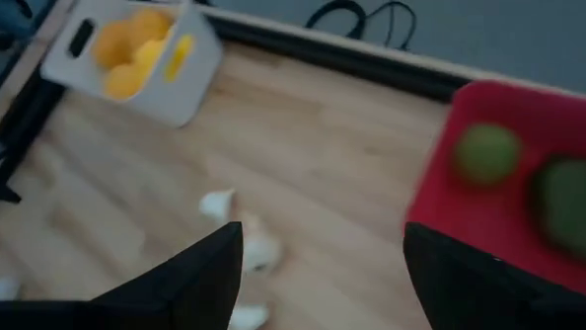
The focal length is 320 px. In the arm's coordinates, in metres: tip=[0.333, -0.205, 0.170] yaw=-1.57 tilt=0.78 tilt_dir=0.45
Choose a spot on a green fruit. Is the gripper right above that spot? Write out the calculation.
Green fruit: pixel (487, 148)
Spot straight below the gripper: (393, 266)
Error right in the image ≈ 0.074 m
Error up in the image ≈ 0.071 m
Image right, in the arm's axes = (cos(yaw), sin(yaw)) = (cos(-1.57), sin(-1.57)) = (0.001, -1.000)
Image up, in the arm's axes = (-sin(yaw), cos(yaw)) = (1.000, 0.001)
Move = error right * image right + error up * image up = 0.074 * (0.001, -1.000) + 0.071 * (1.000, 0.001) = (0.071, -0.074) m
Target = tip + move = (0.333, -0.205) + (0.071, -0.074) = (0.404, -0.279) m
Length of the move = sqrt(0.071^2 + (-0.074)^2) = 0.103 m
Lined up (within 0.02 m)? 0.103 >= 0.02, so no
